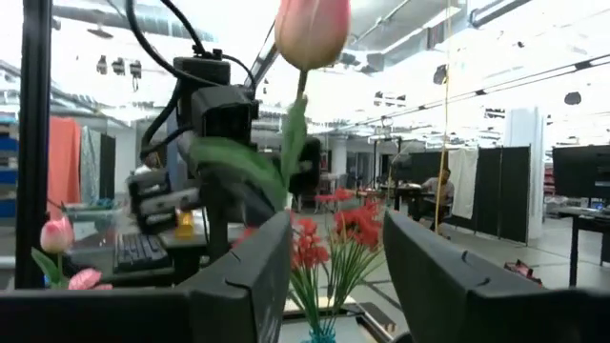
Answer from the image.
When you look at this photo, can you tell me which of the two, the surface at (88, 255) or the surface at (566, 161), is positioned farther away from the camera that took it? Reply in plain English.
Looks like the surface at (566, 161).
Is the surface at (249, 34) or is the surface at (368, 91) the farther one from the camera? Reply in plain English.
The surface at (368, 91), I'd say.
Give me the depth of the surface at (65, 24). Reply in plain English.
Its depth is about 4.05m.
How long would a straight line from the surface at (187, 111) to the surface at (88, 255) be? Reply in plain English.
About 1.05m apart.
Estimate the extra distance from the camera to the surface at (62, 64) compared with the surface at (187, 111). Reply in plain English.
4.04m farther.
